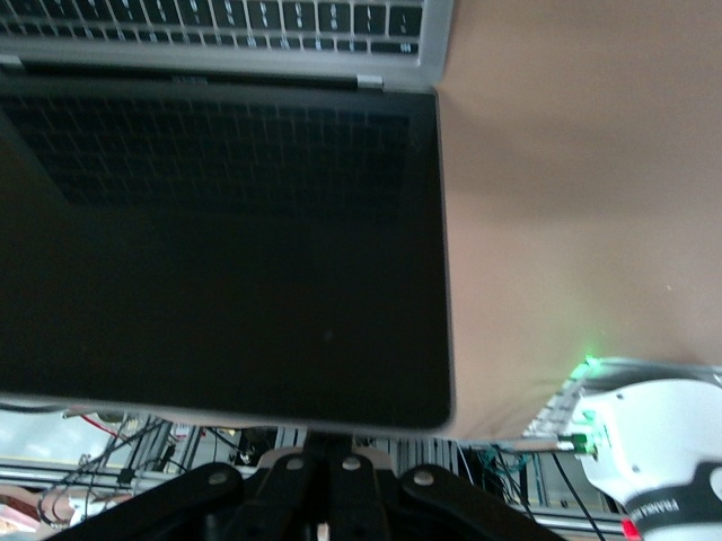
nearer to lens (the spot at pixel (197, 223) / the spot at pixel (327, 428)) = spot at pixel (327, 428)
sensor-to-lid at (226, 259) distance (meters) = 0.164
the spot at pixel (313, 388) depth (meters) = 0.134
